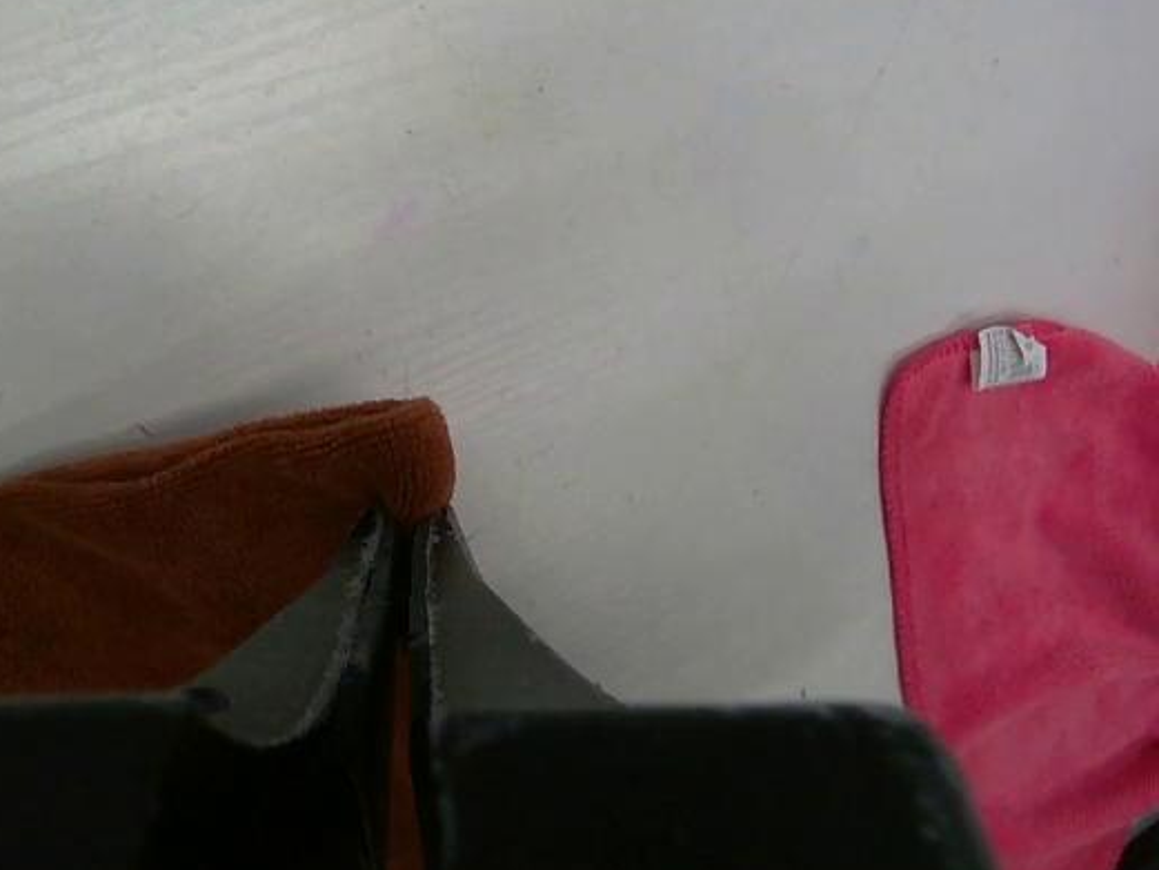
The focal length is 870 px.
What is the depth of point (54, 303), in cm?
17.6
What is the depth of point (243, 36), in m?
0.182
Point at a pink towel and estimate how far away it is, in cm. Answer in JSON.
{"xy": [1017, 488], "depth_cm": 30.5}
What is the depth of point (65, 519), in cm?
17.0
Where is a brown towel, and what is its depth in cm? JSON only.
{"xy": [107, 575], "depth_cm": 17.5}
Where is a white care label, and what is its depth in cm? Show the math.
Location: (1008, 359)
Endpoints: (1002, 325), (1012, 384)
Size in pixels = sqrt((1012 - 1002)**2 + (384 - 325)**2) = 60 px
Actual size ~ 2.0 cm
Depth = focal length * actual size / size in pixels = 870 * 2.0 / 60 = 29.0 cm
